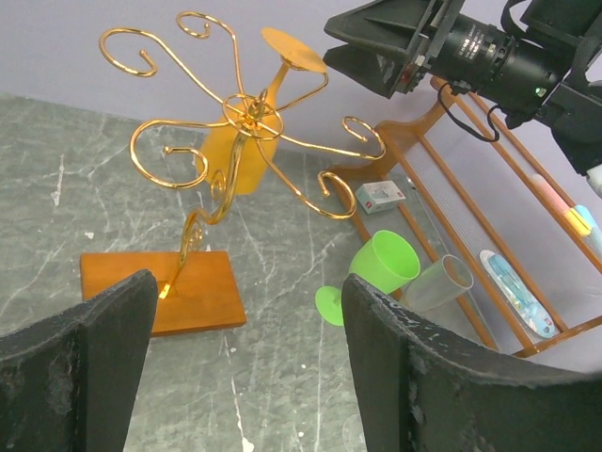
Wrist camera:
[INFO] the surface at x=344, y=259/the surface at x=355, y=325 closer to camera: The surface at x=355, y=325.
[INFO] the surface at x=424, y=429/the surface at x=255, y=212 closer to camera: The surface at x=424, y=429.
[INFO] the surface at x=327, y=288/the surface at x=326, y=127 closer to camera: The surface at x=327, y=288.
